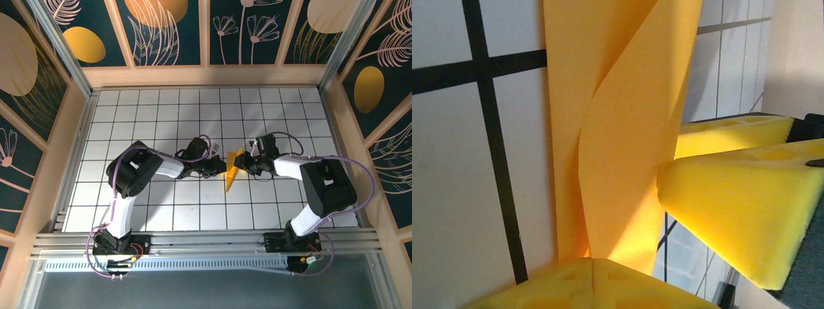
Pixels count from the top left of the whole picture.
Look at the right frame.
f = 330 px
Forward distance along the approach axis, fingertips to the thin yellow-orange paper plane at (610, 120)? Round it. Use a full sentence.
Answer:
Depth-wise, along the approach, the thin yellow-orange paper plane at (610, 120) lies in front of the fingers by 2 centimetres.
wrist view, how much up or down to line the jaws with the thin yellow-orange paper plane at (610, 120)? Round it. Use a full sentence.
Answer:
In the wrist camera image, the vertical offset of the thin yellow-orange paper plane at (610, 120) from the gripper's pointing line is 4 centimetres up.
